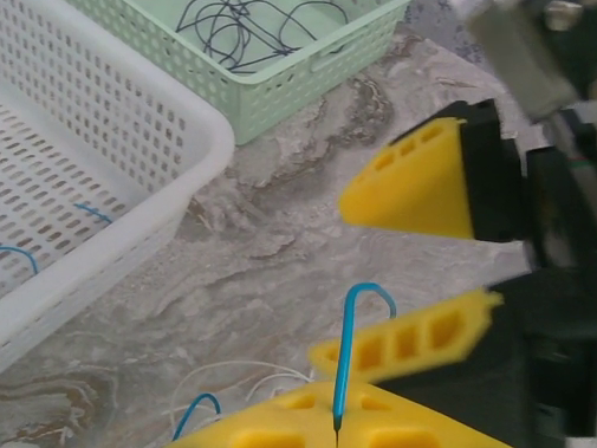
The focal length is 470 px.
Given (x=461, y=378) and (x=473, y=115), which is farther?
(x=473, y=115)

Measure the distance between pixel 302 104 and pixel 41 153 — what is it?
229 millimetres

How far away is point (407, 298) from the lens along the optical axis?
1.171 feet

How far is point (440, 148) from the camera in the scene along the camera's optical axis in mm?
184

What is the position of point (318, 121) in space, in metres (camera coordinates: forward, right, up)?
(0.462, 0.020, 0.102)

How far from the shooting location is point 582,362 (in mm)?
99

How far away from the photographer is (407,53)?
55.3 cm

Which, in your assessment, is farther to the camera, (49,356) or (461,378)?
(49,356)

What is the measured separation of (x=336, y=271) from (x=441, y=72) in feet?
1.022

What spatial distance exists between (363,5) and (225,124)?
1.062 feet

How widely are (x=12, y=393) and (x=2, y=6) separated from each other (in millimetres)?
284

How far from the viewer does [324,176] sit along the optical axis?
41.9 cm

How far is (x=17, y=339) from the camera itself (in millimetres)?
262

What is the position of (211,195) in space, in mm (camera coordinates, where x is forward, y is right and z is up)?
(391, -72, 23)

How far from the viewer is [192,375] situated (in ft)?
0.997

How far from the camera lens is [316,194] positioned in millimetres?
407
